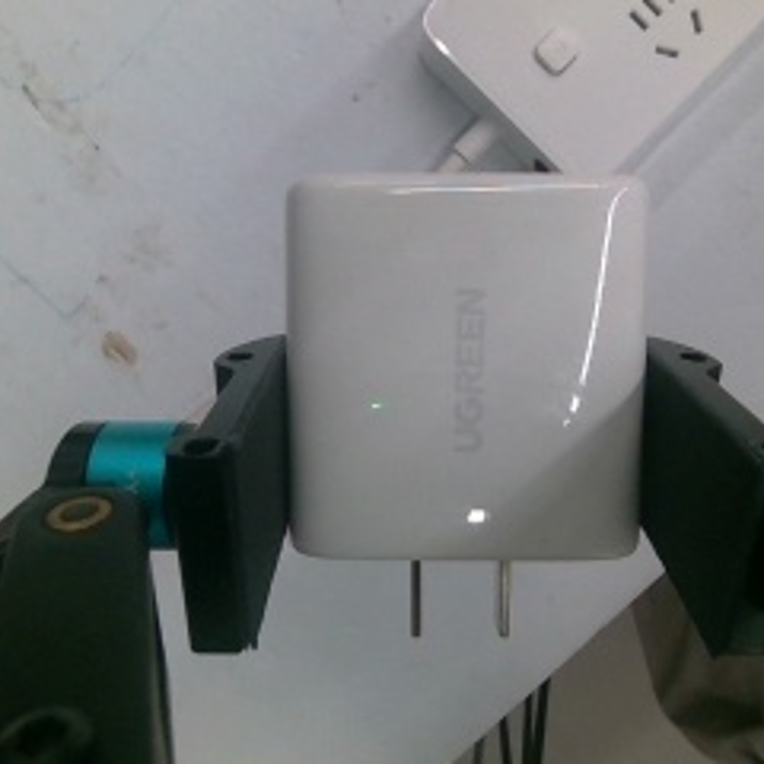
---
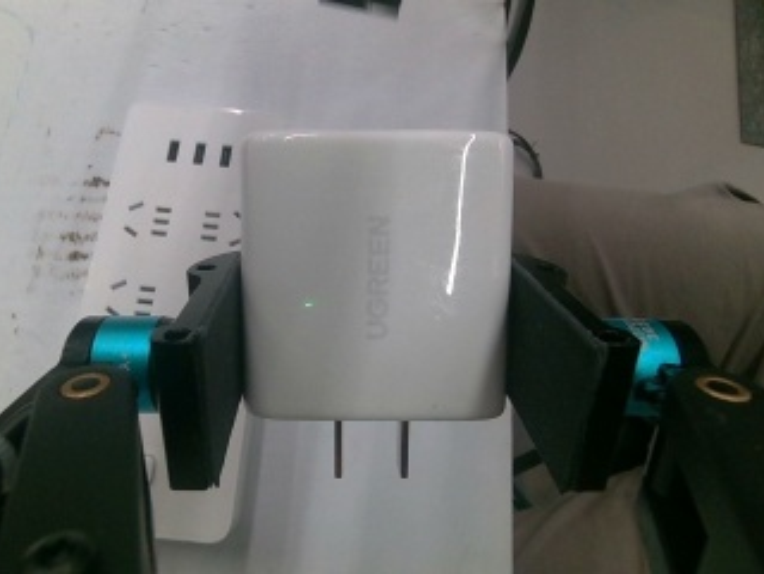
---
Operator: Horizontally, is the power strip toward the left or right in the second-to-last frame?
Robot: right
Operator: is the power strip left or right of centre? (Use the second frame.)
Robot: left
